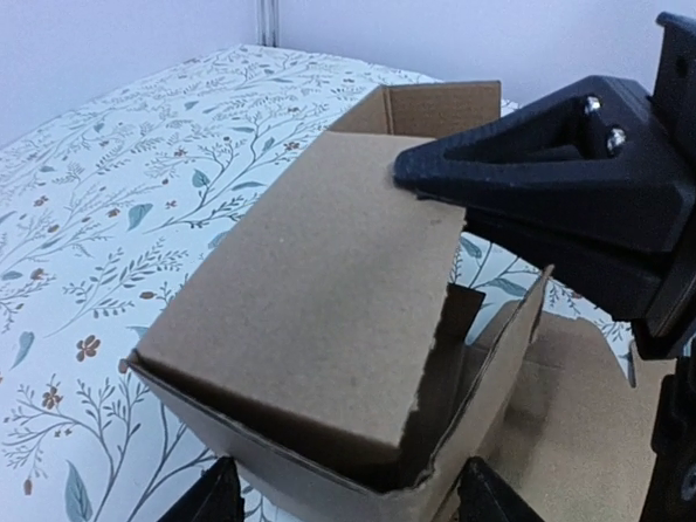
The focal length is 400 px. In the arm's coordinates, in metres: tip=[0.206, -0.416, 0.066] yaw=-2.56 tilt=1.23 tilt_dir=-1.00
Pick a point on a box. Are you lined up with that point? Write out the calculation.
Box: at (331, 375)
Where the gripper would land if it went straight down: (351, 481)
Error right in the image ≈ -0.006 m
Error up in the image ≈ 0.007 m
Image right, in the arm's axes = (cos(yaw), sin(yaw)) = (cos(-2.56), sin(-2.56)) = (-0.836, -0.549)
Image up, in the arm's axes = (-sin(yaw), cos(yaw)) = (0.549, -0.836)
Move = error right × image right + error up × image up = -0.006 × (-0.836, -0.549) + 0.007 × (0.549, -0.836) = (0.009, -0.003) m
New position = tip + move = (0.206, -0.416) + (0.009, -0.003) = (0.215, -0.419) m
Distance to move = √(0.009² + (-0.003)²) = 0.009 m
Lined up (within 0.02 m)? 0.009 < 0.02, so yes
